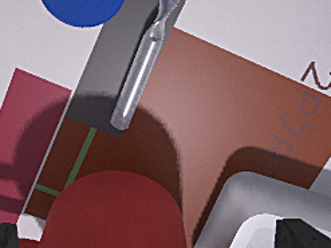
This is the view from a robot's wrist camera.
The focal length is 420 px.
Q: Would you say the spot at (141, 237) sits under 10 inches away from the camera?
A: Yes.
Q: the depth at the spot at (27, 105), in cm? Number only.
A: 21.9
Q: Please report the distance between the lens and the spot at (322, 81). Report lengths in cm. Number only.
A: 22.3
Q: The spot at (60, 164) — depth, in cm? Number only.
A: 23.5
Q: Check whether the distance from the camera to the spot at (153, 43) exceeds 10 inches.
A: No.
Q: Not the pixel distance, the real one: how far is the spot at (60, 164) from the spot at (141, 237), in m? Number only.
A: 0.069
